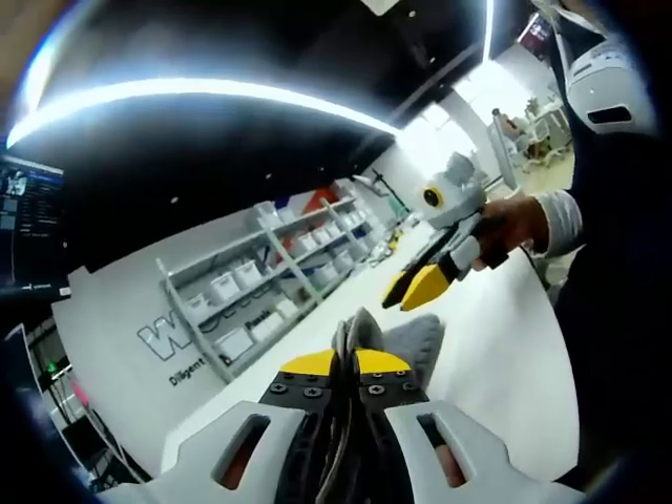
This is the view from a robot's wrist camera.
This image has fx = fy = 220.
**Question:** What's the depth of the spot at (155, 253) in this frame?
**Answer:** 222.4 cm

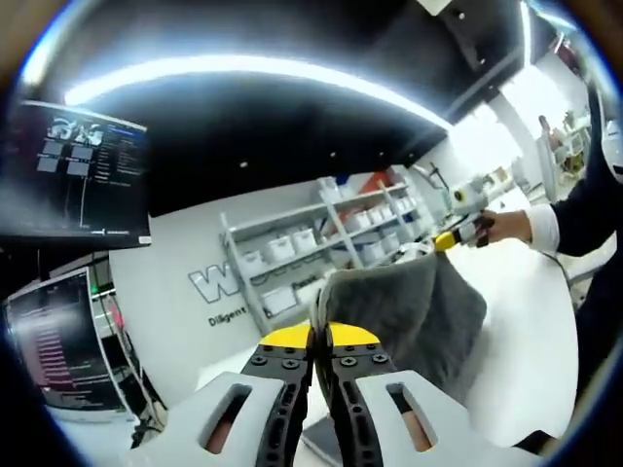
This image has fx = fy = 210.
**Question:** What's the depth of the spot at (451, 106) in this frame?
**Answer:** 327.4 cm

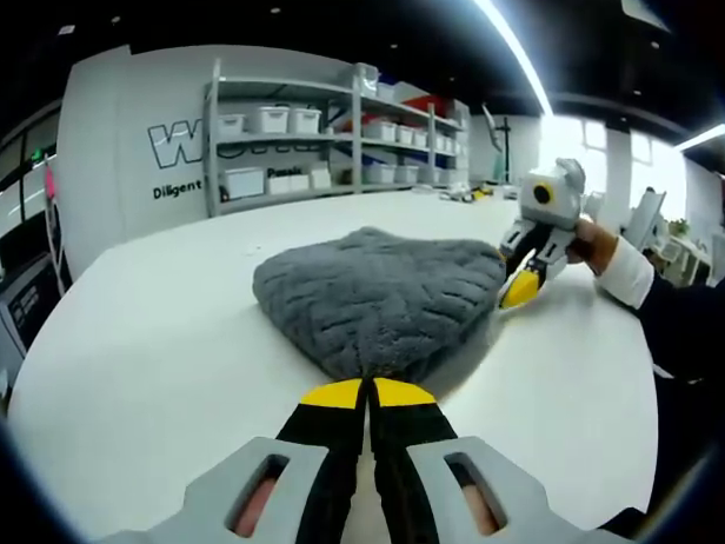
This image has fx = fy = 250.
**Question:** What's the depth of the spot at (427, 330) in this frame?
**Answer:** 14.7 cm

